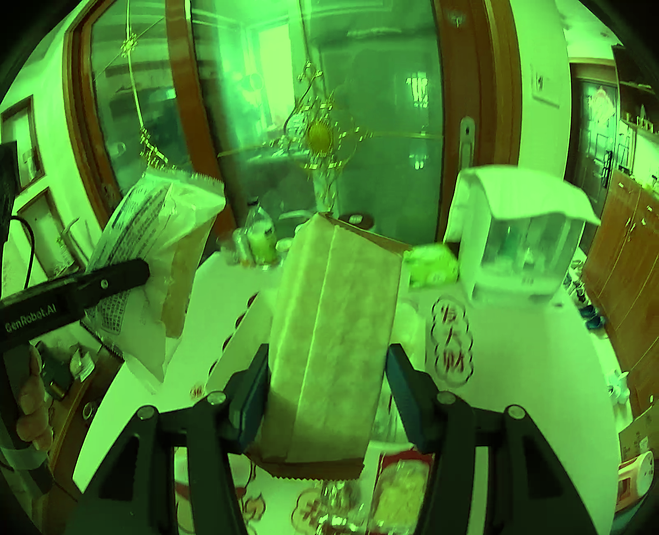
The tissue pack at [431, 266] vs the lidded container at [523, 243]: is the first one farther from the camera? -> Yep.
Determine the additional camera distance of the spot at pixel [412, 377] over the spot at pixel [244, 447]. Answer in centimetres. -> 2.5 cm.
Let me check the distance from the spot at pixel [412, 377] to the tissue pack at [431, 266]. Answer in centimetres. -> 49.4 cm.
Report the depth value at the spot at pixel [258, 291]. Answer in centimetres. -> 63.2 cm.
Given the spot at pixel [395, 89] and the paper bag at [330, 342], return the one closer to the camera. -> The paper bag at [330, 342].
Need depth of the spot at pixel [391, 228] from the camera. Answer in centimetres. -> 66.4 cm.
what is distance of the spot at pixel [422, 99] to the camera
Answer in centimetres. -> 42.4 cm.
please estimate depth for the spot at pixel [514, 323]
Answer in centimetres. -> 44.5 cm.
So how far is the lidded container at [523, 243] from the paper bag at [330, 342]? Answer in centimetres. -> 48.6 cm.
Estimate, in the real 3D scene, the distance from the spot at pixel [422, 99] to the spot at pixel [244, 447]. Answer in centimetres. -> 63.2 cm.
